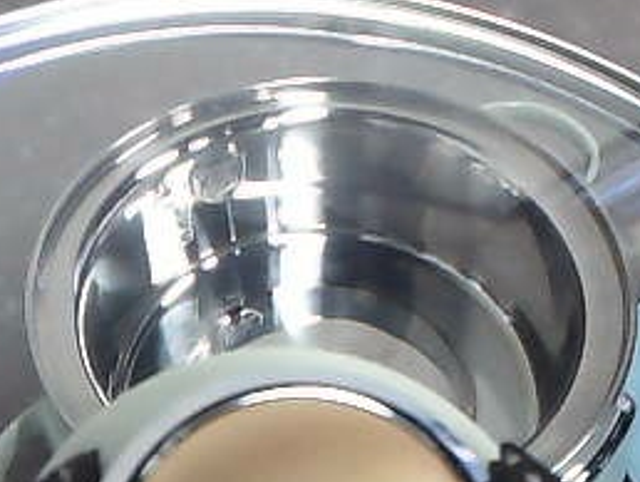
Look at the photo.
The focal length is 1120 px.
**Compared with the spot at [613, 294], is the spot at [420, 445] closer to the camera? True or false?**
true

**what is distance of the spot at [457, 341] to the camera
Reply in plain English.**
From the viewpoint of this photo, the spot at [457, 341] is 43.4 cm away.

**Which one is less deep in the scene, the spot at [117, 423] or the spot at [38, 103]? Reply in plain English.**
Out of the spot at [117, 423] and the spot at [38, 103], closest to the camera is the spot at [117, 423].

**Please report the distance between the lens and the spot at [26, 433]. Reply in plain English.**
The camera is separated from the spot at [26, 433] by 45.7 cm.

